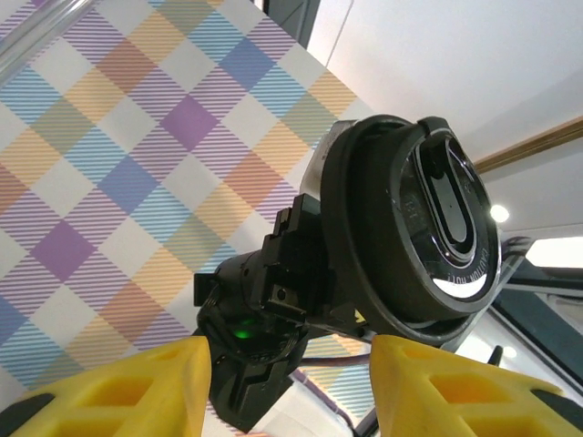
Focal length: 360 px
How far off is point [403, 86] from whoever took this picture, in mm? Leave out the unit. 2160
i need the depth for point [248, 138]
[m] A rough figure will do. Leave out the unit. 0.75
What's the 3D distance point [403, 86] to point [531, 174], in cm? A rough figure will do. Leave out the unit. 96
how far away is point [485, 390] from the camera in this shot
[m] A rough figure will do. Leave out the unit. 0.07
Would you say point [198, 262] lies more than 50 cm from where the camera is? yes
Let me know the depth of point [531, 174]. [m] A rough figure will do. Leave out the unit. 2.18
